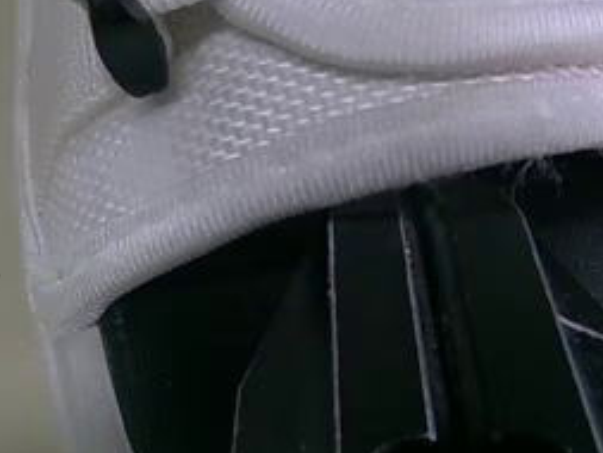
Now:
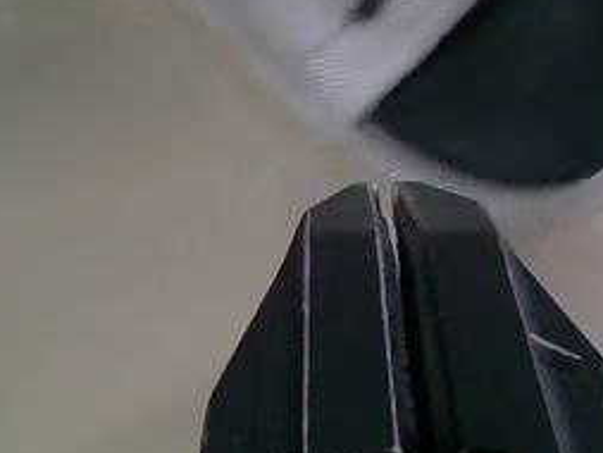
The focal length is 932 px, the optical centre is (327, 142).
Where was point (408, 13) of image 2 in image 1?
moved
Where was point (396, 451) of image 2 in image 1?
on the gripper
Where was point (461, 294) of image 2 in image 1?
on the gripper
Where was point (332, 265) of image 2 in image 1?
on the gripper
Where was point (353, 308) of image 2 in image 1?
on the gripper
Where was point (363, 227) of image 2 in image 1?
on the gripper
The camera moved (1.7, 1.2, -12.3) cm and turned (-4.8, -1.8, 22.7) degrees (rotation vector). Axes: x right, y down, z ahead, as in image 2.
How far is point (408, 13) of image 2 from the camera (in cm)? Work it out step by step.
In image 1: it moved, so can't triangulate
Depth ~ 18.2 cm
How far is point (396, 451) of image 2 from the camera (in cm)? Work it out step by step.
In image 1: it moves with the camera, so can't triangulate
Depth ~ 6.1 cm
